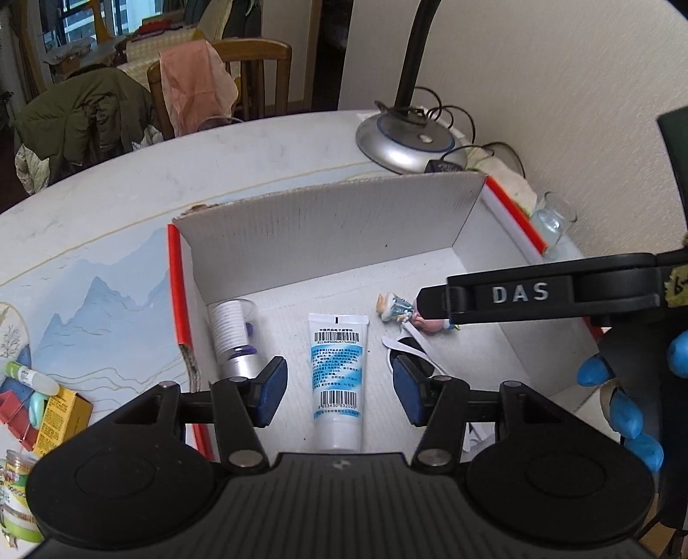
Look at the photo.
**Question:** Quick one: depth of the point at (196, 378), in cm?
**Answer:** 15.5 centimeters

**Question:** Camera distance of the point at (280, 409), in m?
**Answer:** 0.242 meters

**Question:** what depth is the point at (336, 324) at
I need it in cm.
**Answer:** 28.3 centimeters

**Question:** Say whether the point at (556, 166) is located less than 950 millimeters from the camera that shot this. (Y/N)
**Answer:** Y

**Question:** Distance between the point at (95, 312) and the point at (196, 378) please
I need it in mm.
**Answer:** 209 millimeters

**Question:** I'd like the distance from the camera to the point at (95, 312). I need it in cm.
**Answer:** 26.3 centimeters

